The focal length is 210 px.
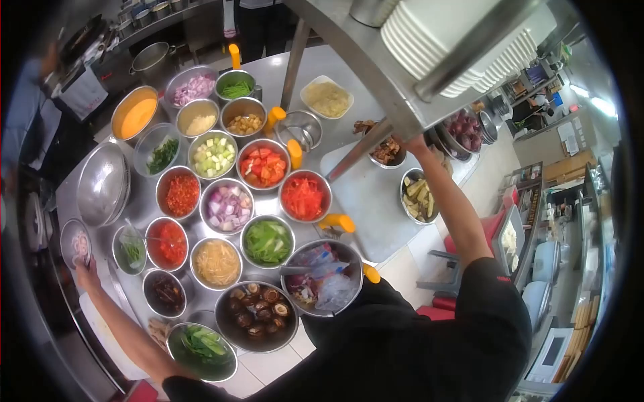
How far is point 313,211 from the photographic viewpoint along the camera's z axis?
0.511 meters

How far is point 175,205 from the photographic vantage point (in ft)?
1.416

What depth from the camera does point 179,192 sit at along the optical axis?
445mm

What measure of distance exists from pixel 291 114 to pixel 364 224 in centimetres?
34.9

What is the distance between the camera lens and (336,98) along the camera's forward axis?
571 millimetres

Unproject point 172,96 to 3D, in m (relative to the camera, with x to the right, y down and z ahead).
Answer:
(-0.433, -0.292, 0.471)

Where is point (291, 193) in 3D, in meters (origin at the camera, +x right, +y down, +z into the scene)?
(-0.056, 0.004, 0.512)

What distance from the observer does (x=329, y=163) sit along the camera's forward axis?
0.561 metres

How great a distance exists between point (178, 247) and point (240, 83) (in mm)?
510

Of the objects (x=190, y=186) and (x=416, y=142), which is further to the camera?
(x=190, y=186)

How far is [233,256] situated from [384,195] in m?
0.440

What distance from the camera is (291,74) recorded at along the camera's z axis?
1.304 feet

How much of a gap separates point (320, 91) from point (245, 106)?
0.229 meters

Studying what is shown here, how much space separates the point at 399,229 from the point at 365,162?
0.738ft

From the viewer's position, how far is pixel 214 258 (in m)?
0.408

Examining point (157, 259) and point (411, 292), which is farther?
point (411, 292)

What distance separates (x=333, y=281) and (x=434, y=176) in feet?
1.100

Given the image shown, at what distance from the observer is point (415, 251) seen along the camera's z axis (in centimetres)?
153.3

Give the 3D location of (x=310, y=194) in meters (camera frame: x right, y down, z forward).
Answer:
(-0.007, 0.005, 0.512)

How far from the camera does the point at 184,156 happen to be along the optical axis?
0.458 m
